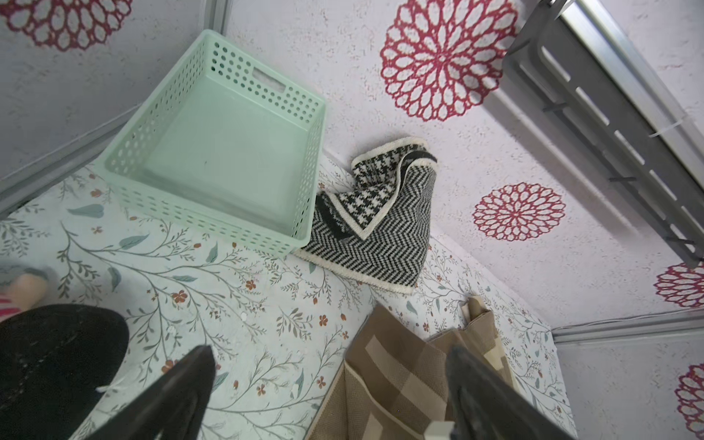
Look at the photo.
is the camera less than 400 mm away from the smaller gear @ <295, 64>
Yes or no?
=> This image doesn't seem to have a smaller gear in it.
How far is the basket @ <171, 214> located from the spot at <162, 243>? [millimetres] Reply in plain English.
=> A straight line from the basket @ <171, 214> to the spot at <162, 243> would be 41 mm long.
